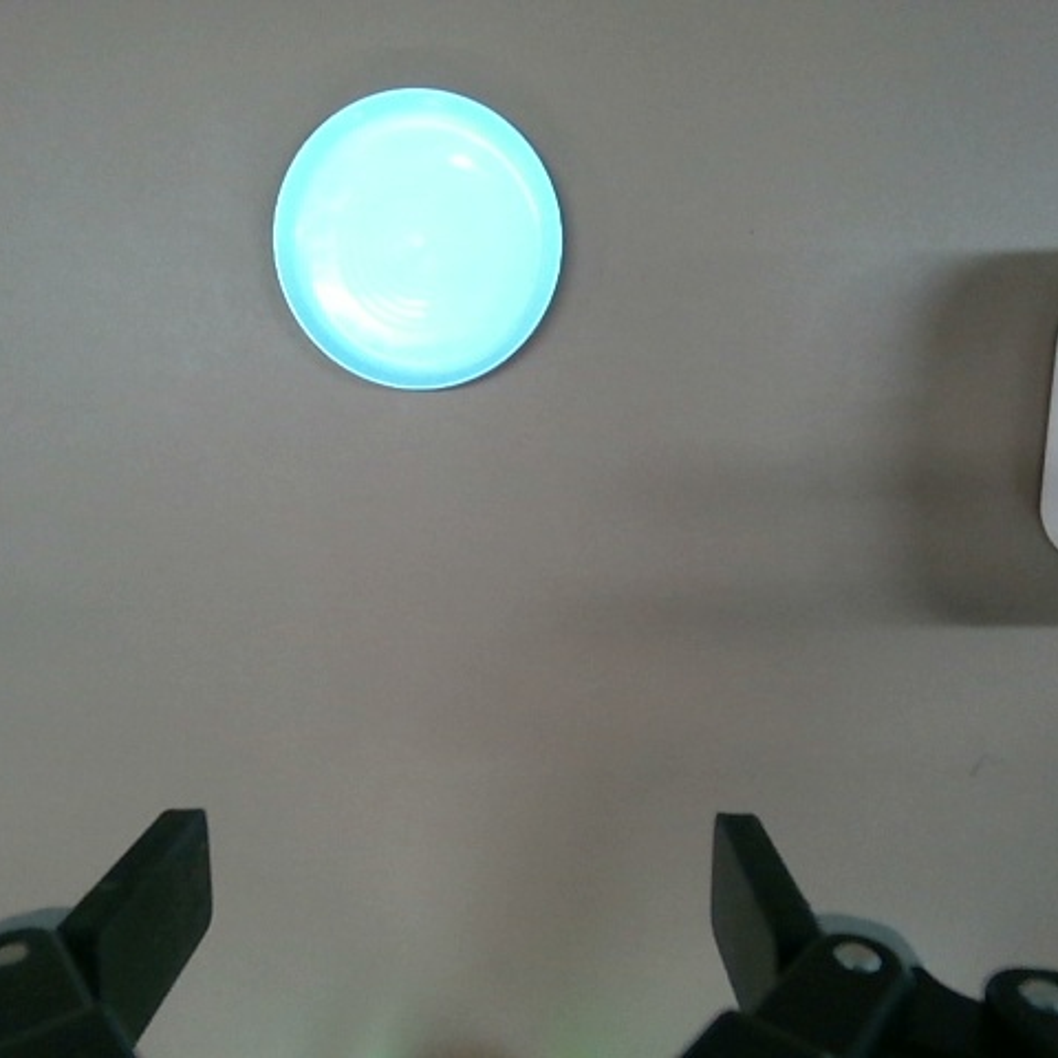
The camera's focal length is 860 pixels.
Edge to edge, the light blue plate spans 18.4 centimetres.
